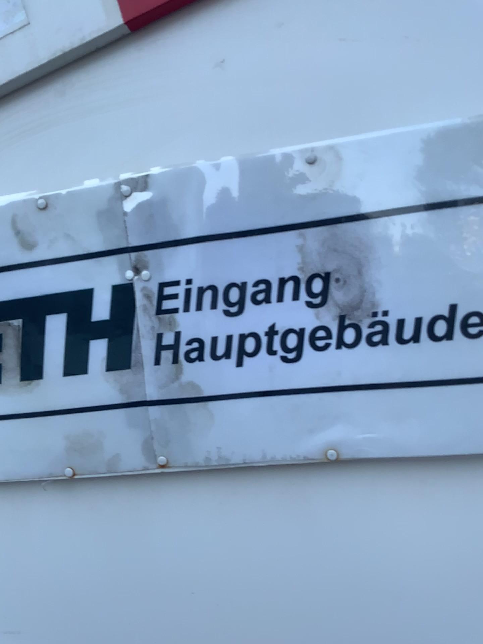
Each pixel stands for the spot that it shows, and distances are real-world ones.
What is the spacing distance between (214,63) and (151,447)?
1.37 ft

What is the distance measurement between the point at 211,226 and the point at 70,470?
1.01 ft

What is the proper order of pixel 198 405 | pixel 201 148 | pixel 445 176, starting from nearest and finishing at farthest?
pixel 445 176, pixel 198 405, pixel 201 148

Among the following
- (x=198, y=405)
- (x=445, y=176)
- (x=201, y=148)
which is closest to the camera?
(x=445, y=176)

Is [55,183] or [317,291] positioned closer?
[317,291]

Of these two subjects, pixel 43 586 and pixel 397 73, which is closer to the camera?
pixel 397 73

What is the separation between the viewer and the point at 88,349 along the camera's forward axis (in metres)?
0.56

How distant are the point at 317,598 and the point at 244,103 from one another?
0.52m

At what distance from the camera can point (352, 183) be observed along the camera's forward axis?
0.50 metres

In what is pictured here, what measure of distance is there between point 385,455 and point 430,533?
97mm

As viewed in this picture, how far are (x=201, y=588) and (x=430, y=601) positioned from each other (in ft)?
0.76

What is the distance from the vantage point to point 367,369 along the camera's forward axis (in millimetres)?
506

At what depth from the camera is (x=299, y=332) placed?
20.4 inches

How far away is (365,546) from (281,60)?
20.0 inches

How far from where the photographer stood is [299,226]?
515mm

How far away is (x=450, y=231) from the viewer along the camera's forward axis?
491 mm

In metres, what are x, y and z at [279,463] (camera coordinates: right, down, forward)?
(0.04, 0.15, 0.54)

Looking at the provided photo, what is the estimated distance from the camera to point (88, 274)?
0.56 m

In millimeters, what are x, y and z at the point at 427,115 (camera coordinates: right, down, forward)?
(188, -200, 535)

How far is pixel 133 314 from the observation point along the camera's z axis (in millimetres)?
550

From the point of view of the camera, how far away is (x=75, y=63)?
0.60 metres

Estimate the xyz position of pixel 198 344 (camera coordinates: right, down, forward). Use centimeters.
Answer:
(-4, 3, 54)
